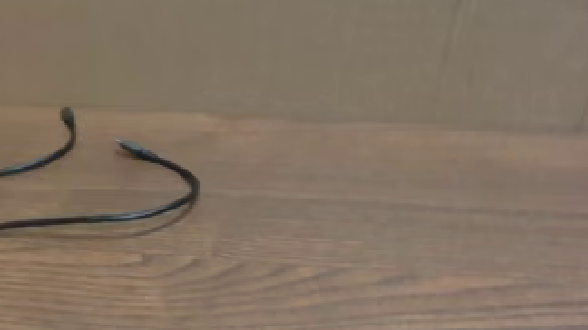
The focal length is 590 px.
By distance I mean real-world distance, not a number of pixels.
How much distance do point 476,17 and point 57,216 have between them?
1.392ft

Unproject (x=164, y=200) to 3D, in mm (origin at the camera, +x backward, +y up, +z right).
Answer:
(-462, -28, -104)

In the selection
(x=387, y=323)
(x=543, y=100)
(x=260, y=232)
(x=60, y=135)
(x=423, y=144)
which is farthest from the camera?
(x=543, y=100)

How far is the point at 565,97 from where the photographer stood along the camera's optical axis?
631 millimetres

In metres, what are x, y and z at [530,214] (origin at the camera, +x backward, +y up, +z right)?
(-0.488, -0.040, 0.181)

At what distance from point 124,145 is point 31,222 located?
0.139 m

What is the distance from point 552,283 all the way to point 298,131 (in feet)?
0.887

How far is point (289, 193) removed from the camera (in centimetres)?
48.7

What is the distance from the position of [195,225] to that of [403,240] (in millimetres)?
152

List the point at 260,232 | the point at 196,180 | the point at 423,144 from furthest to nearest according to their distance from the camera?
the point at 423,144
the point at 196,180
the point at 260,232

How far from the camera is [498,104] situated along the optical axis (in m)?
0.633

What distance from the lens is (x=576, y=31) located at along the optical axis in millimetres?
603

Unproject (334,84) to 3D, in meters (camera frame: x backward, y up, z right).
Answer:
(-0.615, 0.081, 0.039)

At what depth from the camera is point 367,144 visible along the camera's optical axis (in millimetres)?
580

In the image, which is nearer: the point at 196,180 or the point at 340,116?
the point at 196,180

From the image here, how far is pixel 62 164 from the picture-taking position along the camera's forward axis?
501mm

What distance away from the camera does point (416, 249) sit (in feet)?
1.414

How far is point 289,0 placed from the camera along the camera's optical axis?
1.893 ft

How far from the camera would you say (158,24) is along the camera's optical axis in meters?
0.581

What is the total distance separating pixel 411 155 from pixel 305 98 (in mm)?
125

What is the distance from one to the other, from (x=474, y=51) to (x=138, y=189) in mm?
352

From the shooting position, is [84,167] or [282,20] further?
[282,20]

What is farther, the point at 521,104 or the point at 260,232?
the point at 521,104
